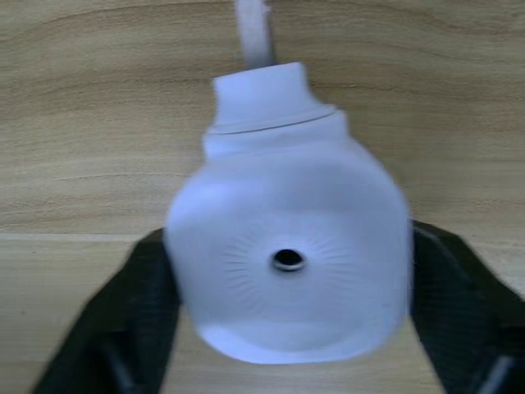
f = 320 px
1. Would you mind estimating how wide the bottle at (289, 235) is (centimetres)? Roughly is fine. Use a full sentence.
The real width of the bottle at (289, 235) is roughly 6 centimetres.
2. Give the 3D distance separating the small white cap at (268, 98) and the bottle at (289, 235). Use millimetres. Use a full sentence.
The bottle at (289, 235) lies at a distance from the small white cap at (268, 98) of about 33 millimetres.
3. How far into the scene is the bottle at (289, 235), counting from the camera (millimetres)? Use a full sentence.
Looking through the camera, the bottle at (289, 235) is about 74 millimetres away.
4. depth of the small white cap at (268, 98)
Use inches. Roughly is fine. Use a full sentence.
The distance between the lens and the small white cap at (268, 98) is 3 inches.
